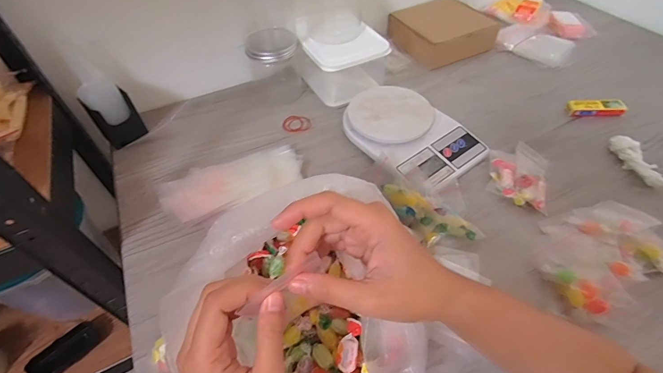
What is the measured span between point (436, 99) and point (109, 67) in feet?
1.858

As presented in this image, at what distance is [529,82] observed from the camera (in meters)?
0.651

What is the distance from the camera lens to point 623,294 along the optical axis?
0.351m

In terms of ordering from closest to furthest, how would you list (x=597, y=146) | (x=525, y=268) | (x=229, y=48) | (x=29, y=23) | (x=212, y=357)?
(x=212, y=357) → (x=525, y=268) → (x=29, y=23) → (x=597, y=146) → (x=229, y=48)

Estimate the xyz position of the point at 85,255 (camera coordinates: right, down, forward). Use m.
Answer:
(-0.303, 0.085, 0.420)

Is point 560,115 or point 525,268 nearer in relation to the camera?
point 525,268

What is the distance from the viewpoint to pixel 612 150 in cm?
53.0

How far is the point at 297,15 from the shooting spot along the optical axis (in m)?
0.587

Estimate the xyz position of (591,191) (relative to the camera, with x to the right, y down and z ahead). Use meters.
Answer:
(0.350, 0.006, 0.476)

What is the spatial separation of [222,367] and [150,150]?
47.5cm

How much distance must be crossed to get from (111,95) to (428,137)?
0.500 meters

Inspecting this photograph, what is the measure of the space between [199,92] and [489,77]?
557mm

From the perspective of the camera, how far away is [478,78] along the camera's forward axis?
0.666 m

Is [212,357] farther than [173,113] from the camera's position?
No

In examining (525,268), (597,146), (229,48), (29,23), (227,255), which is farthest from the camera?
(229,48)

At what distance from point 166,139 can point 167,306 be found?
1.356 ft

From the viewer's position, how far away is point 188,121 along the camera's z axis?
0.622 m

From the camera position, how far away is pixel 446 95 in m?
0.642

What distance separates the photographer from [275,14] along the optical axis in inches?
22.94

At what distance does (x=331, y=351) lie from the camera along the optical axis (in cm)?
33.1

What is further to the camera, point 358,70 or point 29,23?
point 358,70

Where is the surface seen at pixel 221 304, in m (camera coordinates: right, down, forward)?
(-0.063, 0.067, 0.195)

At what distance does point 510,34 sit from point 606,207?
1.459 feet
